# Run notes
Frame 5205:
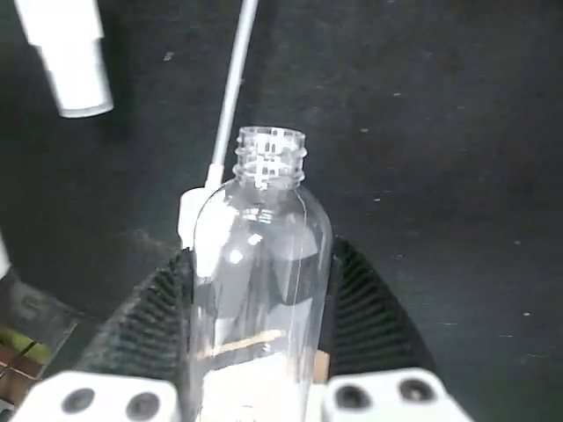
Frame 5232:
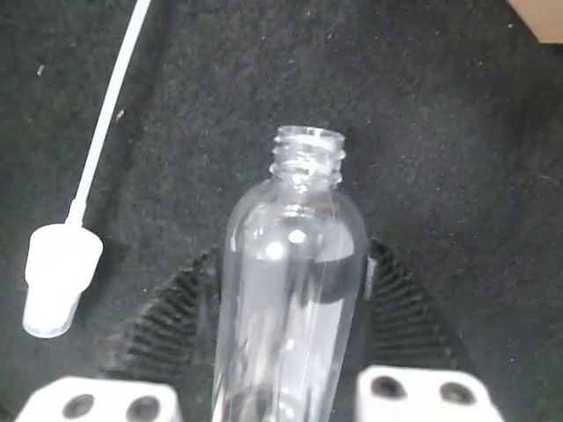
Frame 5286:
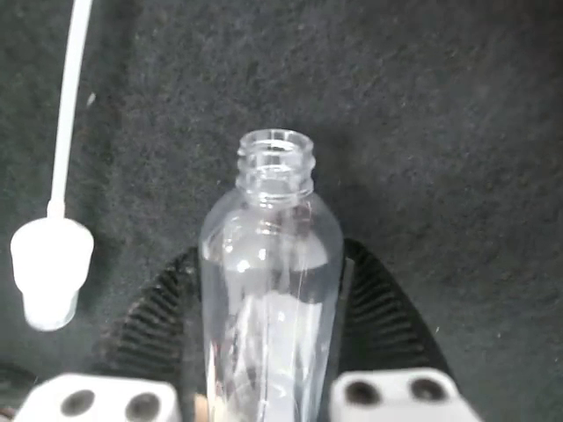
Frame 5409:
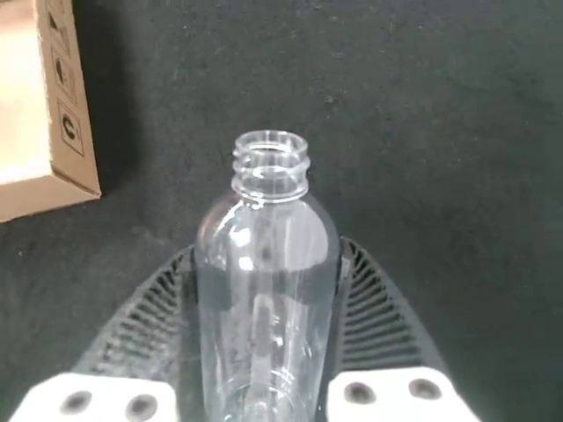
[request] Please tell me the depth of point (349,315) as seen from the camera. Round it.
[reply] 10 centimeters
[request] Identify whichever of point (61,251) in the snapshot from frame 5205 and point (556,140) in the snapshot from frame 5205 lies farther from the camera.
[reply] point (61,251) in the snapshot from frame 5205
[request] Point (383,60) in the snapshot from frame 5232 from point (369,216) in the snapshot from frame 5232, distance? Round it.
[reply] 6 centimeters
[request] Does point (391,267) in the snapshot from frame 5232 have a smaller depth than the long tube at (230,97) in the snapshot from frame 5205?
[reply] yes
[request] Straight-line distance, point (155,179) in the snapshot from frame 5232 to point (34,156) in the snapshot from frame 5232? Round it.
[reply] 4 centimeters
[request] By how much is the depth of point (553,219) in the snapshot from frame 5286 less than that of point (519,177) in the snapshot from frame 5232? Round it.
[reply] 3 centimeters
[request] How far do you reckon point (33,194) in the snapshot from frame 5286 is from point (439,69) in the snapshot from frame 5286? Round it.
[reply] 13 centimeters
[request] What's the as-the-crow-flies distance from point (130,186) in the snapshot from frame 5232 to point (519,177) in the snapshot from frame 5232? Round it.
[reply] 14 centimeters
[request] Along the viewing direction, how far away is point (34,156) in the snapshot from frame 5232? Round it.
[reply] 14 centimeters
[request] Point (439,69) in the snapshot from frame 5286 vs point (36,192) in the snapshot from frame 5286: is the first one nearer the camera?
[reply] yes
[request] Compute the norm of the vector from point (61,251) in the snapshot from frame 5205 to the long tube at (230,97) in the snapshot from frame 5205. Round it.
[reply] 12 centimeters
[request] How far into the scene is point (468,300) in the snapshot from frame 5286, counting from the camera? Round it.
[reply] 14 centimeters
